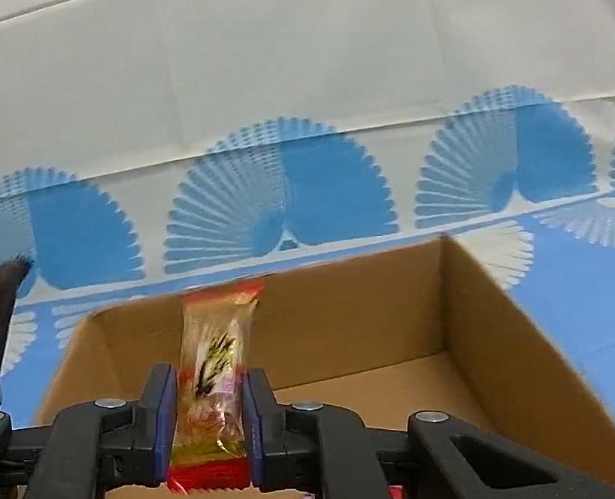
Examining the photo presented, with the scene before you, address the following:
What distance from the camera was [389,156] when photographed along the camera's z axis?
661mm

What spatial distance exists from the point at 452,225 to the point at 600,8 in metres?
0.380

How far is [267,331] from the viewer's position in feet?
1.372

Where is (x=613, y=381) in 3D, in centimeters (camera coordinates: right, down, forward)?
(25.4, 10.5, 40.4)

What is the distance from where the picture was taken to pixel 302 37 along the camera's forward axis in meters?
0.621

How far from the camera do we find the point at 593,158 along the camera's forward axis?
2.272 feet

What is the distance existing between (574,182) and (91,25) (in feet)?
2.108

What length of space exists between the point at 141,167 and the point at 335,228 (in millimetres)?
238

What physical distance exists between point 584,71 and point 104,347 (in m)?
0.671

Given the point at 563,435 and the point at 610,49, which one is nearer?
the point at 563,435

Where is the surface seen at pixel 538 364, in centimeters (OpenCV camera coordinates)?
(12.6, 6.0, 28.2)

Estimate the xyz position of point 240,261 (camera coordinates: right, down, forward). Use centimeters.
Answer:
(-7.8, 1.4, 65.9)

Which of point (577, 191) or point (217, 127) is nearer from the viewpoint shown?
point (217, 127)

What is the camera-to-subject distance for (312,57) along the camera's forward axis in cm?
62.7

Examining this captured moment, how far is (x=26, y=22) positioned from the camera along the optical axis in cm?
57.5

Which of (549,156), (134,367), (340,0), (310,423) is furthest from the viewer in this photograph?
(549,156)

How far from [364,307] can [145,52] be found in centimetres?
39.6

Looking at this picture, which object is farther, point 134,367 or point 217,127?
point 217,127

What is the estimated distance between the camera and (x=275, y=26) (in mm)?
615

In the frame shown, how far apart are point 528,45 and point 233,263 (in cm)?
46.8

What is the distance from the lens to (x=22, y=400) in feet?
1.697

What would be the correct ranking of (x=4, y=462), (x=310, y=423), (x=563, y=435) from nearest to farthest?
(x=4, y=462)
(x=310, y=423)
(x=563, y=435)

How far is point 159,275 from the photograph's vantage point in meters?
0.647
